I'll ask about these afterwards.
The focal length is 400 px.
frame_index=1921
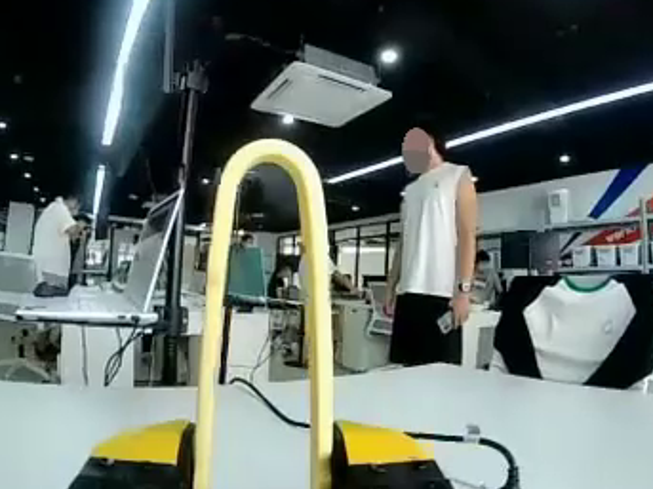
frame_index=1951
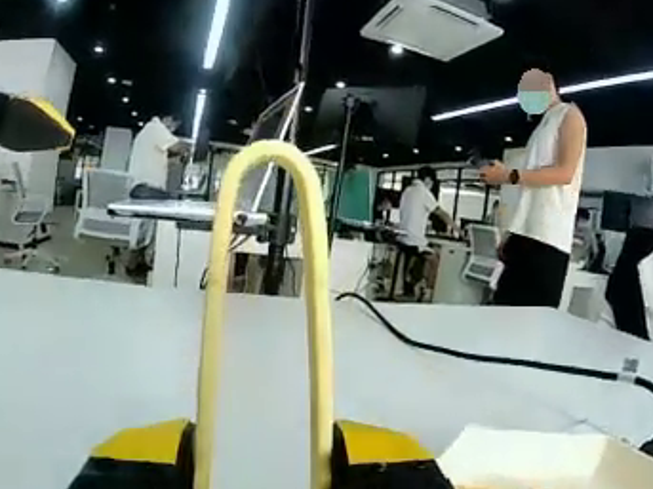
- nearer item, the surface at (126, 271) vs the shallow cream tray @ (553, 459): shallow cream tray @ (553, 459)
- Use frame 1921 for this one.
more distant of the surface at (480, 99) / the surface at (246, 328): surface at (480, 99)
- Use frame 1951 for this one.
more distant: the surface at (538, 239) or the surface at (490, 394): surface at (538, 239)
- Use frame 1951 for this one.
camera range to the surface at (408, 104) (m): 1.8
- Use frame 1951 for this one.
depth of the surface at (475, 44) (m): 2.9
